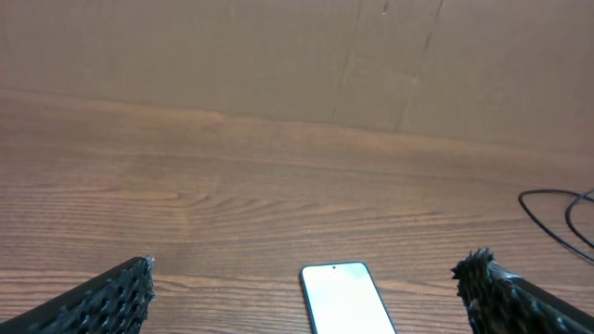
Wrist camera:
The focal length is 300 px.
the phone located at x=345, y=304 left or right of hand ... Right
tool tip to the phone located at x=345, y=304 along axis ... 13.3 cm
